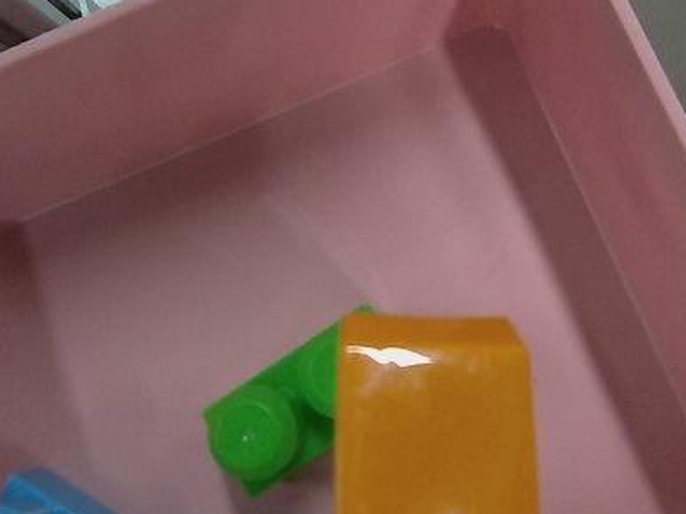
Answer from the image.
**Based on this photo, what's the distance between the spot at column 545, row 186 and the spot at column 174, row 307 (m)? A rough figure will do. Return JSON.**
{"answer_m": 0.14}

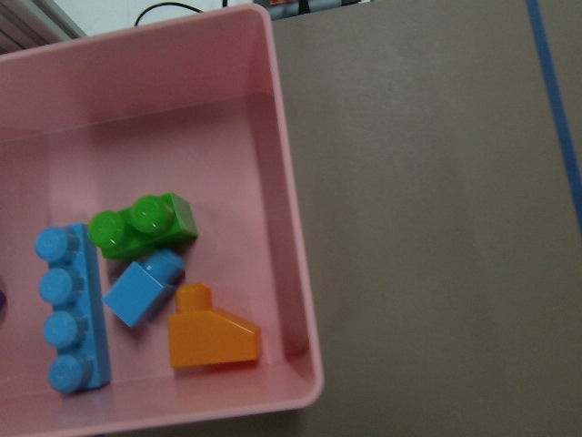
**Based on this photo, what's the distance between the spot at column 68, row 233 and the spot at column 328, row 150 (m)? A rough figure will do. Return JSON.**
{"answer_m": 0.22}

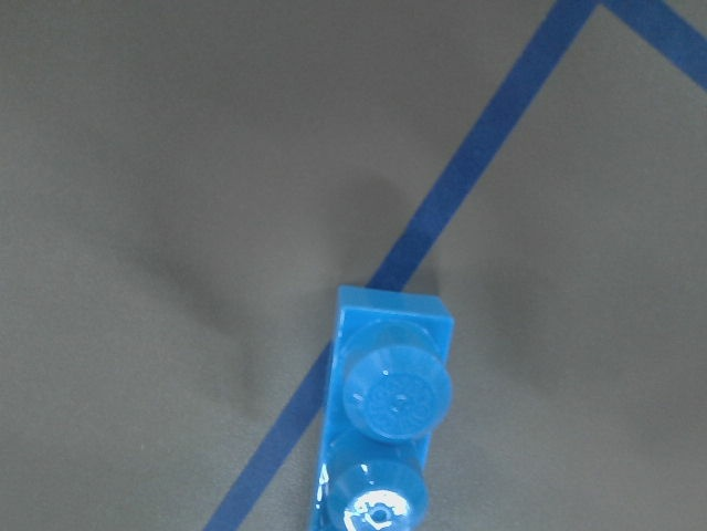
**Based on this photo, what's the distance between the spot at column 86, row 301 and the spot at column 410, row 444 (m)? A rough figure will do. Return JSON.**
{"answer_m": 0.10}

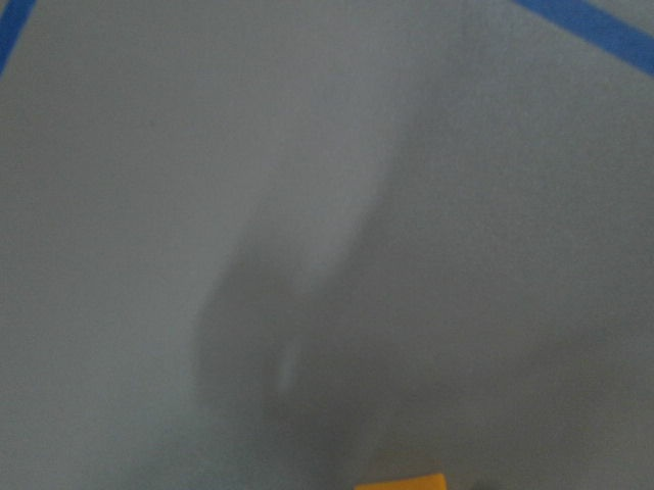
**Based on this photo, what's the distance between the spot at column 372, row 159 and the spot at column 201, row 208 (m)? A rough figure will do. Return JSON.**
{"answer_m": 0.06}

